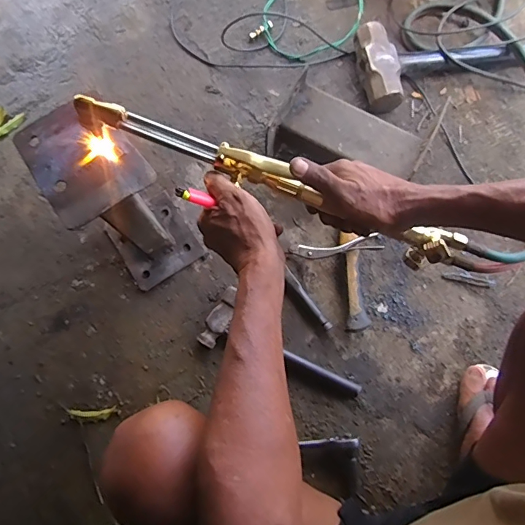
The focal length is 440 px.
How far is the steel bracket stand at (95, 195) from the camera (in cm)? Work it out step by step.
Edge pixels: (47, 113), (167, 278)
Real span: about 31.4 cm
Span in pixels = sqrt((167 - 47)^2 + (278 - 113)^2) = 204 px
Depth = focal length * real span / span in pixels = 440 * 31.4 / 204 = 67.7 cm
